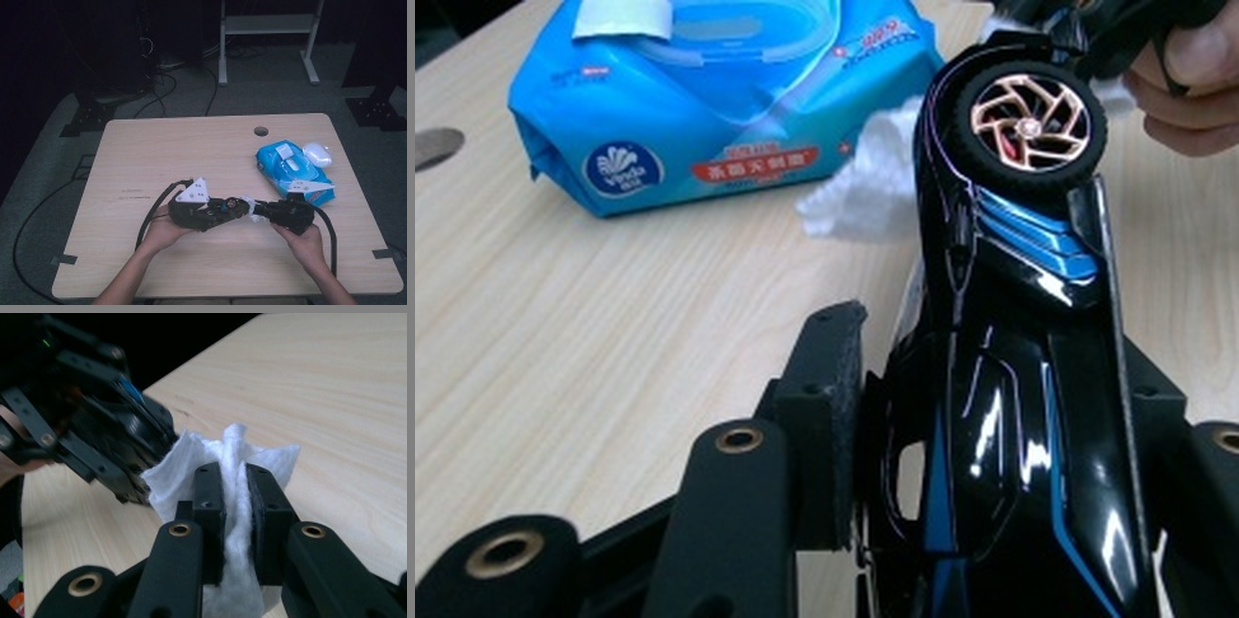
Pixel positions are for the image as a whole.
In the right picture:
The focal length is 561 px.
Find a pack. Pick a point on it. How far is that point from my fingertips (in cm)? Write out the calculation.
Where the fingertips would meet: pixel (951, 346), depth ≈ 11.4 cm
Pack: pixel (709, 96), depth ≈ 25.5 cm
Ahead = object depth - fingertip depth = 25.5 - 11.4 = 14.1 cm
Right of the fingertips ≈ -9.9 cm
Down from the fingertips ≈ -10.5 cm
Distance = sqrt(ahead^2 + right^2 + down^2) = sqrt(14.1^2 + (-9.9)^2 + (-10.5)^2) = 20.2 cm
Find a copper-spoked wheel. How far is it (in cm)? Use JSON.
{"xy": [1029, 125], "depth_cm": 9.0}
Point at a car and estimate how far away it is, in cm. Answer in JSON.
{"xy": [1003, 375], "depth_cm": 7.6}
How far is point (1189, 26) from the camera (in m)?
0.152
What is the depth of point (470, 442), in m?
0.214
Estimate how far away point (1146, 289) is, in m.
0.242
